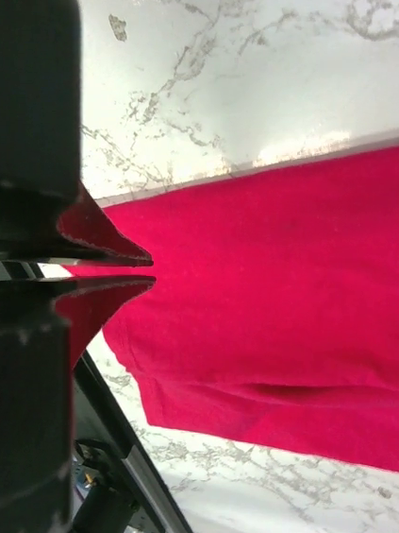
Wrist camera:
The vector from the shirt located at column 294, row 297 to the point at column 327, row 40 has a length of 11.8 cm.
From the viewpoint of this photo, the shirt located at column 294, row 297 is 20.0 cm away.
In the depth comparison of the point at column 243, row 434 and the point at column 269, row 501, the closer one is the point at column 243, row 434.
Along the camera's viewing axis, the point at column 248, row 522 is 38.8 cm out.
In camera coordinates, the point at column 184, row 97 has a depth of 17.0 cm.
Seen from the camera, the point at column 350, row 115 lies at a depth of 14.9 cm.
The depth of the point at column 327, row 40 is 13.9 cm.
